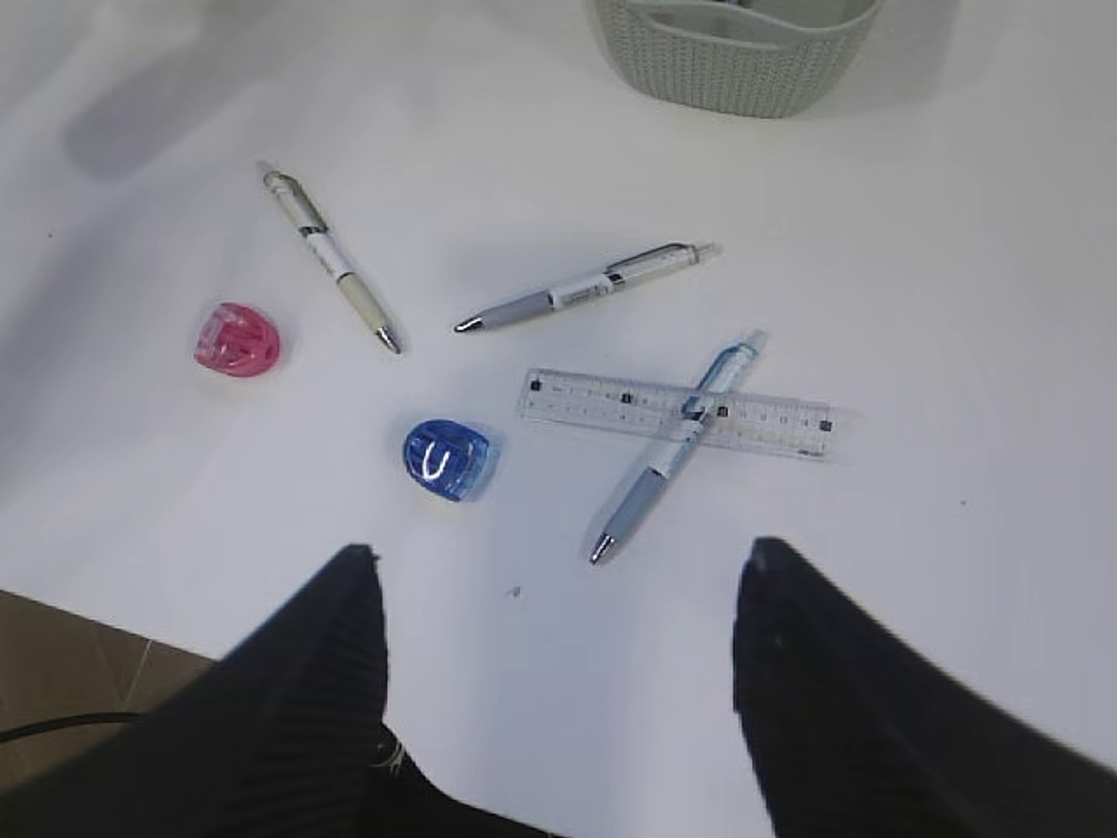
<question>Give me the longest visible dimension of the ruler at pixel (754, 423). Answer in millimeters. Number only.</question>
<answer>161</answer>
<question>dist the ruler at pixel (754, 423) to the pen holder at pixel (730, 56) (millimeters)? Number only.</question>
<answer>185</answer>
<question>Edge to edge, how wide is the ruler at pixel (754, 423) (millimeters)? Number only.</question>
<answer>27</answer>
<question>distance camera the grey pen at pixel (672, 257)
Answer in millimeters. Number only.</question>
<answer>464</answer>
